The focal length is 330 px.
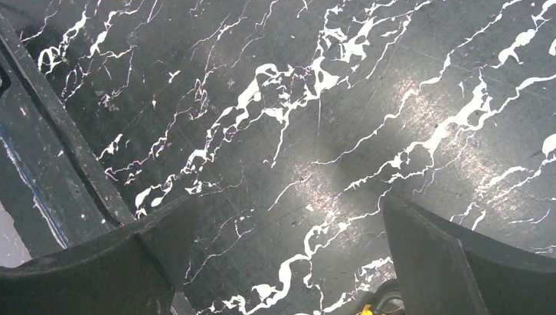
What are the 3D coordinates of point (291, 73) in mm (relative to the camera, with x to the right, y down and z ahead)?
(12, -73, 287)

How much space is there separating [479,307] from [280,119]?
23.6 cm

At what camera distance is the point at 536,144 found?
0.225 metres

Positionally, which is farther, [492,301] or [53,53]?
[53,53]

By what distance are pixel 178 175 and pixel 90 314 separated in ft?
0.865

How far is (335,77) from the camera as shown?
0.898 ft

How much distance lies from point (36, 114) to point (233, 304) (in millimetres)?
321

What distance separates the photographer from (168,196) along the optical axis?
1.107 ft

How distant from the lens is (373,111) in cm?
26.4

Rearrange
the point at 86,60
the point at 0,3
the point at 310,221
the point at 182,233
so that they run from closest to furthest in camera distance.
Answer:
the point at 182,233 → the point at 310,221 → the point at 86,60 → the point at 0,3

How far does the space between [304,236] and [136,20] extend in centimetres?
27.1

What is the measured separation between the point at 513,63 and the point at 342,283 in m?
0.215

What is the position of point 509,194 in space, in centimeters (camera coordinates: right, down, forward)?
(16.9, 2.7, 23.2)

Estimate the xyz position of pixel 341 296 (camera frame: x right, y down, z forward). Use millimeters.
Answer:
(54, 119, 280)

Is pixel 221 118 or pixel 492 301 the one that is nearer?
pixel 492 301

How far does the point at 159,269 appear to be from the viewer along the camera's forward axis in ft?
0.361

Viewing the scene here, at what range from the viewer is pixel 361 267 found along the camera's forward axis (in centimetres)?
27.3

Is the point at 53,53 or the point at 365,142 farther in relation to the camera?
the point at 53,53

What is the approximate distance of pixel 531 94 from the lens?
8.84 inches

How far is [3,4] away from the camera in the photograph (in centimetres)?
41.0

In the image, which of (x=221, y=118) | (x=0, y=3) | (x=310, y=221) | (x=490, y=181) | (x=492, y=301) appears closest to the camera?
(x=492, y=301)

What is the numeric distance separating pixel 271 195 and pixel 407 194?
0.380 ft

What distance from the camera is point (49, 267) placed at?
0.069 m
